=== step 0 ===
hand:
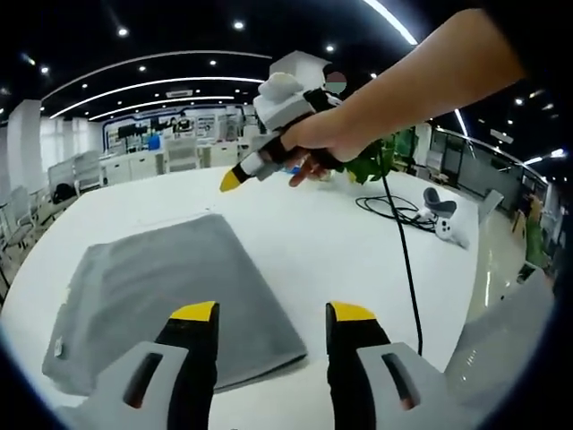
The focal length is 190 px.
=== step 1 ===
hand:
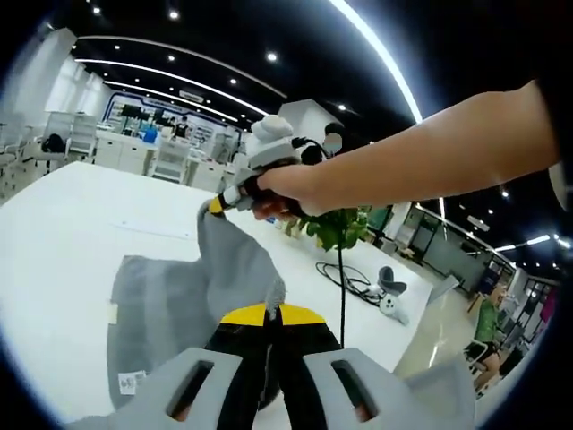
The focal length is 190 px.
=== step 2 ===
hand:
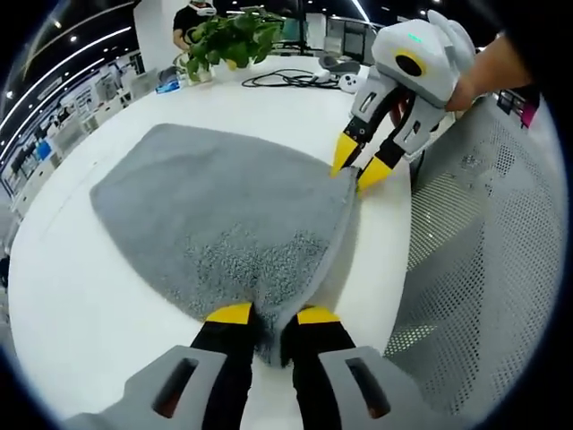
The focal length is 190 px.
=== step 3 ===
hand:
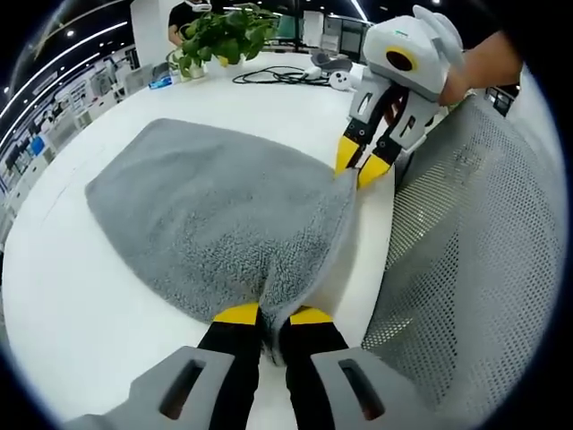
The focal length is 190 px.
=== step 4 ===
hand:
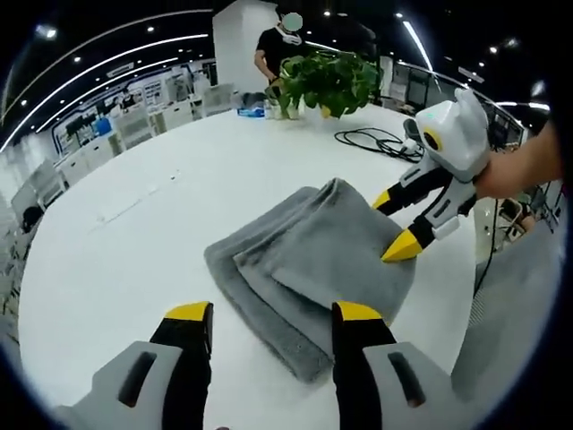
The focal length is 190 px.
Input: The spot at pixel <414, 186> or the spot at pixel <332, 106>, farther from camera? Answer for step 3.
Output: The spot at pixel <332, 106>.
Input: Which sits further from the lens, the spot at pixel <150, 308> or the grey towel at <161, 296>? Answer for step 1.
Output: The grey towel at <161, 296>.
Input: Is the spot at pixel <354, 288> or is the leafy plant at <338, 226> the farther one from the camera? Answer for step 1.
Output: The leafy plant at <338, 226>.
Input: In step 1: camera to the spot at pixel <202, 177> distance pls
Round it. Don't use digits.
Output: Two hundred fifty-six centimetres.
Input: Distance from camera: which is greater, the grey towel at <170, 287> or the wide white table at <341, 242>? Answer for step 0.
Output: The wide white table.
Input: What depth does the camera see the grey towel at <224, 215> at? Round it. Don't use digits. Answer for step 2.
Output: Sixteen centimetres.
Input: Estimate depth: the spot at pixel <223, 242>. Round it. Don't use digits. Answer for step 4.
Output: Twenty-three centimetres.
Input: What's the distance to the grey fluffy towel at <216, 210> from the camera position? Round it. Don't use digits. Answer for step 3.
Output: Sixteen centimetres.
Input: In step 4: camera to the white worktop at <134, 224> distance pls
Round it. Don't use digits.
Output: Twenty-eight centimetres.
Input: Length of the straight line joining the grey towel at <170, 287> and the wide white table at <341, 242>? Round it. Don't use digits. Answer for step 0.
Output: Thirty-four centimetres.
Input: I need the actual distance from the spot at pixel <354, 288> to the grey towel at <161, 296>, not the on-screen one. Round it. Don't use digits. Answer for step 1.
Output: Sixty-one centimetres.
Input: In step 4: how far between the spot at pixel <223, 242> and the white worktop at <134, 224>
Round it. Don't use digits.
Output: Twenty centimetres.
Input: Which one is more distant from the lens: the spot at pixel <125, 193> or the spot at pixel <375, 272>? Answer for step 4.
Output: The spot at pixel <125, 193>.
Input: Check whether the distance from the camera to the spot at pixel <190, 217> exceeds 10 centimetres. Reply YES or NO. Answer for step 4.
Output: YES.
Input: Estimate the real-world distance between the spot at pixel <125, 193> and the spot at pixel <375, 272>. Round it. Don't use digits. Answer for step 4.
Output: Fifty-four centimetres.
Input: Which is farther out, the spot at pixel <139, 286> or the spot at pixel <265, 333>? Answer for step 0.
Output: The spot at pixel <139, 286>.
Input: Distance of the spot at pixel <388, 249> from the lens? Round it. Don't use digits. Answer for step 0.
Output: Thirty-seven centimetres.
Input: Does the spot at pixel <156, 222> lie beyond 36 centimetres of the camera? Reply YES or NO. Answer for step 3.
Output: NO.
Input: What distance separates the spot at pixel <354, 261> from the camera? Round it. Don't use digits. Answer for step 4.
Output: Nineteen centimetres.
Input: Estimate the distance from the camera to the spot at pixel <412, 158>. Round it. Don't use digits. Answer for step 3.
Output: Twenty-one centimetres.
